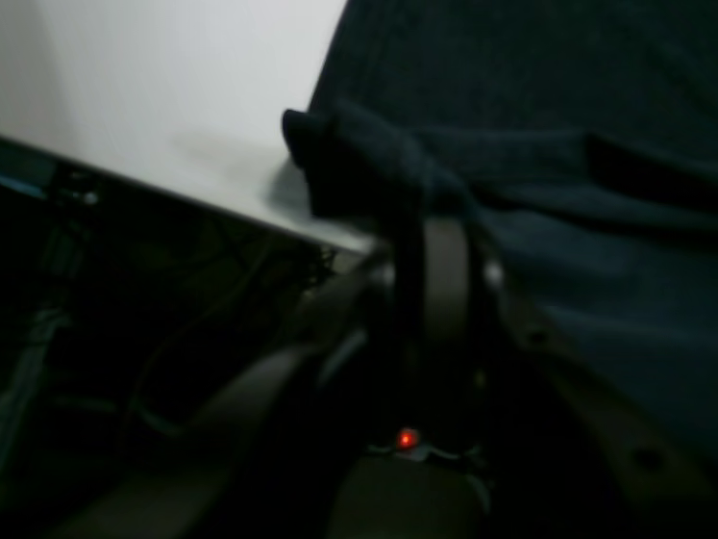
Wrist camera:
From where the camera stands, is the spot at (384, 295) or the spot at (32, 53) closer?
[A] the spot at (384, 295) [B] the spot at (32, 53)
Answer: A
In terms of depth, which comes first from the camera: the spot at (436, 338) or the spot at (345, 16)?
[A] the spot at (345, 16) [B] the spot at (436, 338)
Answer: B
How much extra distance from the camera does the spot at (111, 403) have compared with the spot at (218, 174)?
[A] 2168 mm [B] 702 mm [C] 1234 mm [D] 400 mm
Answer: B
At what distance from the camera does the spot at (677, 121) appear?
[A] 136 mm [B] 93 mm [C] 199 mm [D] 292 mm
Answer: C
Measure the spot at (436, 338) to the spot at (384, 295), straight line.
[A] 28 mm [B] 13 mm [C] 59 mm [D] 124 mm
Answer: B
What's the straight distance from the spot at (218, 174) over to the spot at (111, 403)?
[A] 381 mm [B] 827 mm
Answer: B
